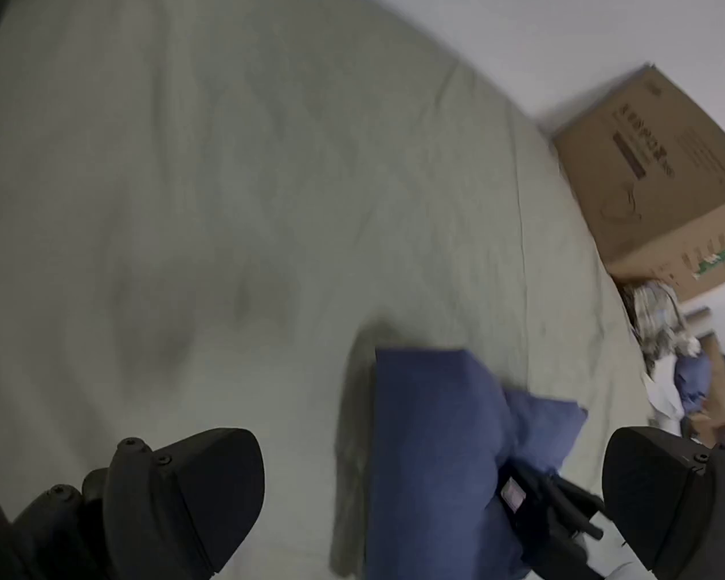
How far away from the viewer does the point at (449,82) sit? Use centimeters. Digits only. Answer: 57.8
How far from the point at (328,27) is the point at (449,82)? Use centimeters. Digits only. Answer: 29.4
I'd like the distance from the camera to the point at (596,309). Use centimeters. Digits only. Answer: 50.5
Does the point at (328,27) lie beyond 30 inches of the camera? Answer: No.
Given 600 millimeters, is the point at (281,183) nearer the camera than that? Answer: Yes.
